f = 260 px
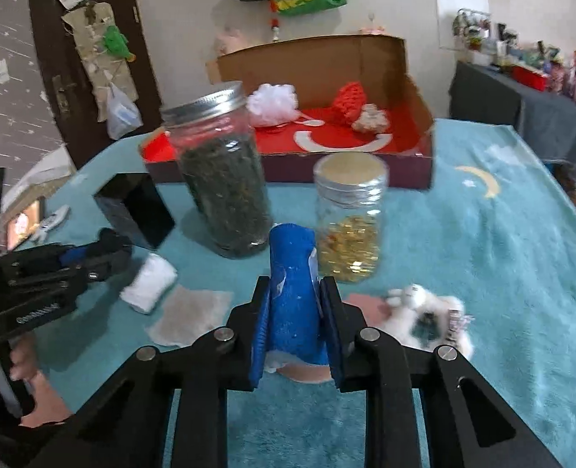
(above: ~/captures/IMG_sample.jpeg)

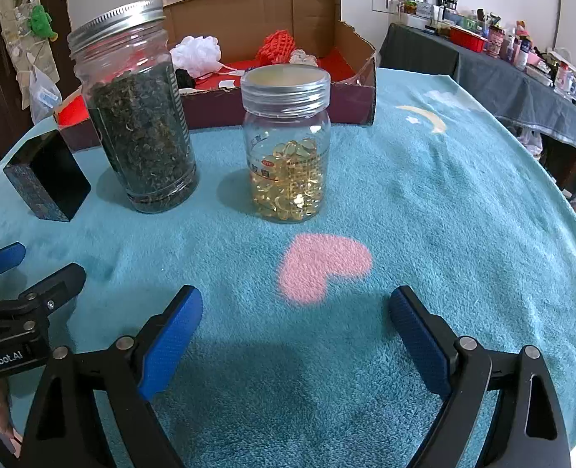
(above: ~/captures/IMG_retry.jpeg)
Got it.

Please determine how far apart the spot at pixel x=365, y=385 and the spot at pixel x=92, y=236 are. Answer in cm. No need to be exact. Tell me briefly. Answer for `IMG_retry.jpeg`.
Looks like 19 centimetres.
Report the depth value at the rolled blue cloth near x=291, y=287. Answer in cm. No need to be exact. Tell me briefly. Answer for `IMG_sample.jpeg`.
Somewhere near 11 centimetres.
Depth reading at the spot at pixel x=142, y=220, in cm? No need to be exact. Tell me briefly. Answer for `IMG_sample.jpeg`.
21 centimetres or so.
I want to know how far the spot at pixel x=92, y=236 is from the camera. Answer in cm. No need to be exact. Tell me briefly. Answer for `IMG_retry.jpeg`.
Depth: 15 centimetres.
